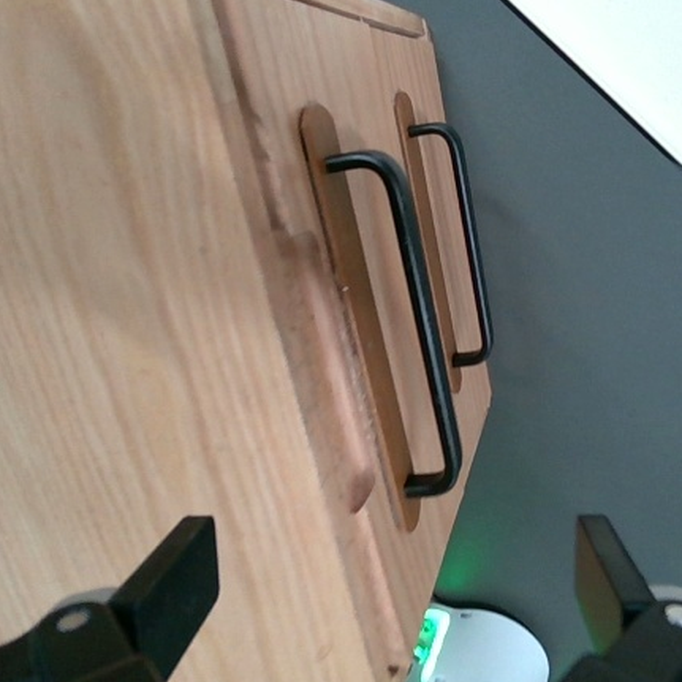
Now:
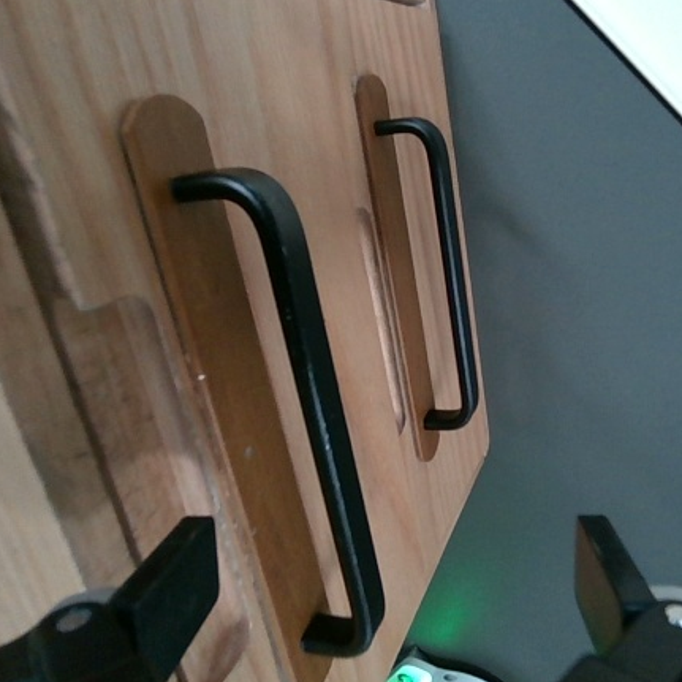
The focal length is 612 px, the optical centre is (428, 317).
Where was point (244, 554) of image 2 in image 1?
[370, 418]
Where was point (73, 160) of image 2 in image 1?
[283, 144]
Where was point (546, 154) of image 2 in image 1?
[526, 151]
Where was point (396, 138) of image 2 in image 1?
[421, 139]
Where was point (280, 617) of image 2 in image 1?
[392, 468]
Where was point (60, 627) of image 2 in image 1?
on the gripper
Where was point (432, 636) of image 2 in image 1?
[449, 584]
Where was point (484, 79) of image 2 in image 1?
[473, 94]
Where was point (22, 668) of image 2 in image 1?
on the gripper
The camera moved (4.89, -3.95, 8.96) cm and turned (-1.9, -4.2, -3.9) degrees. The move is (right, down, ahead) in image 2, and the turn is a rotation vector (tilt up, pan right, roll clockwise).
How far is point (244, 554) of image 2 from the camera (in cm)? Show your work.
Match in image 1: (370, 418)
Lens distortion: small
Without the rotation = (370, 418) rotated by (1.9, 4.2, 3.9) degrees = (409, 394)
Disparity in x = 409 - 244 = 165 px
Pixels from centre = 409 - 428 = -19 px
Depth = (focal length * move right - pixels from centre * move ahead) / disparity = (612 * 4.89 - (-19) * 8.96) / 165 = (2992.68 - (-170.24)) / 165 = 3162.92 / 165 = 19.2 cm
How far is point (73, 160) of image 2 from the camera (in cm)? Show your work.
Match in image 1: (283, 144)
Lens distortion: small
Without the rotation = (283, 144) rotated by (1.9, 4.2, 3.9) degrees = (341, 116)
Disparity in x = 341 - 73 = 268 px
Pixels from centre = 341 - 428 = -87 px
Depth = (focal length * move right - pixels from centre * move ahead) / disparity = (612 * 4.89 - (-87) * 8.96) / 268 = (2992.68 - (-779.52)) / 268 = 3772.2 / 268 = 14.1 cm
